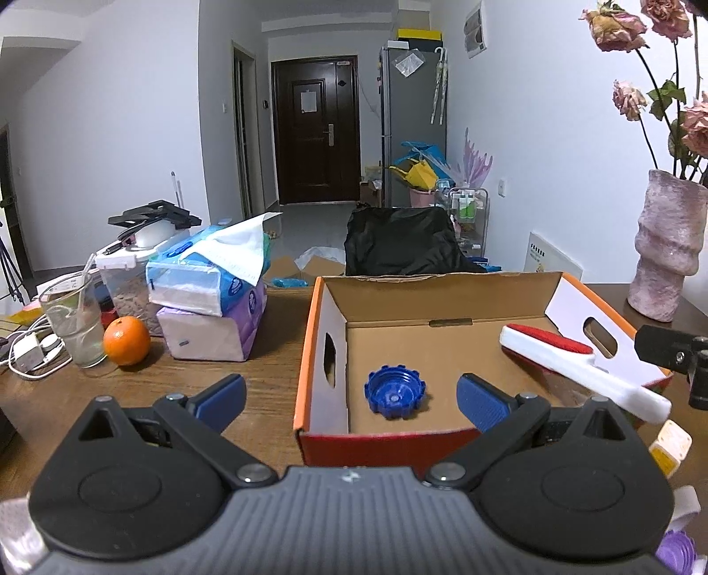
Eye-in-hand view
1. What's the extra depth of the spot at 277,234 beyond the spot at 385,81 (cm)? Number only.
92
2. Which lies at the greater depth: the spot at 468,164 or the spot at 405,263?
spot at 468,164
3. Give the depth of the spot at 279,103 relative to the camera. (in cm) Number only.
391
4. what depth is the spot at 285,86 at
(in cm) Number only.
380
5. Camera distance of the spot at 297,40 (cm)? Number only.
345
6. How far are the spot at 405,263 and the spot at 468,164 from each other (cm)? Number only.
115
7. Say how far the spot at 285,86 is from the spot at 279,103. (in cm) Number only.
26
